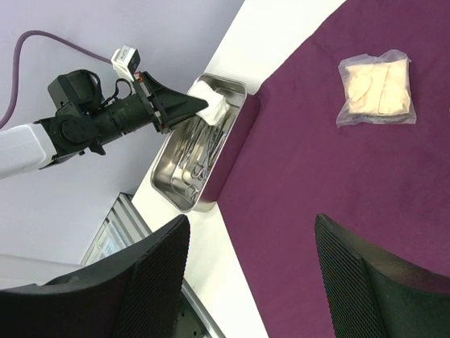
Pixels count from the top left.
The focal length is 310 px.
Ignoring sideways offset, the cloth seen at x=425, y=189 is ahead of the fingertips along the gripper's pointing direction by 14 cm.
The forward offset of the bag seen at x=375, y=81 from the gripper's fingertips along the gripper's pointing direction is 26 cm.
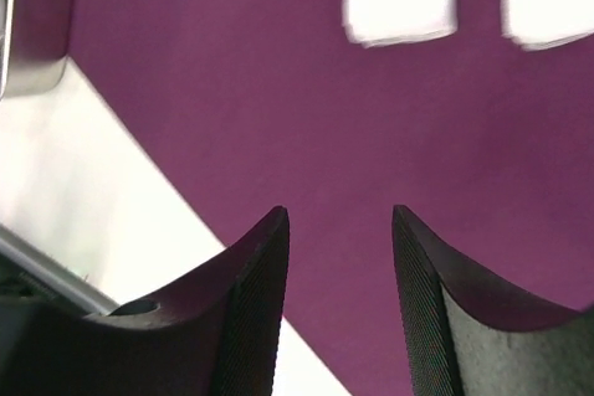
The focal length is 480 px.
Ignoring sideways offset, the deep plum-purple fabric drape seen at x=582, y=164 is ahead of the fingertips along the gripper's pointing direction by 6 cm.
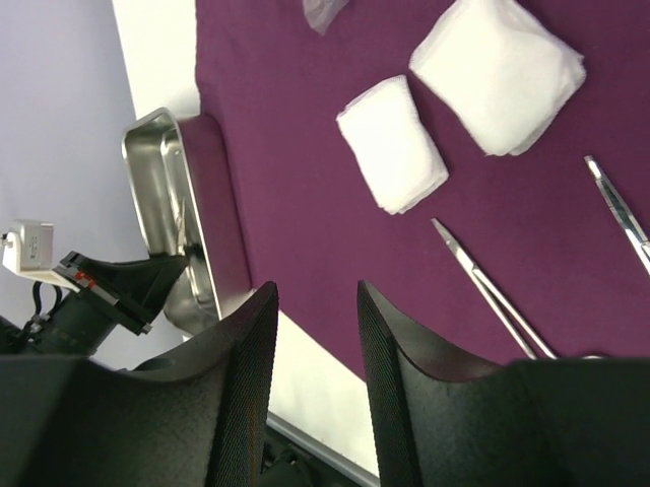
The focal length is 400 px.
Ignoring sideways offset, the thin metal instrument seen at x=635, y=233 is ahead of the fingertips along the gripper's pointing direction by 3 cm.
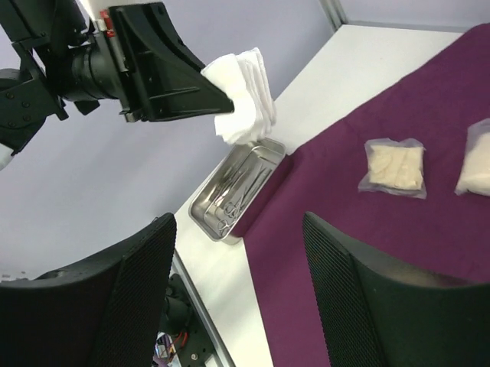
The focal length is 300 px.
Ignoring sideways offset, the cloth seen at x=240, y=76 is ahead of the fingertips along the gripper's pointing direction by 13 cm.
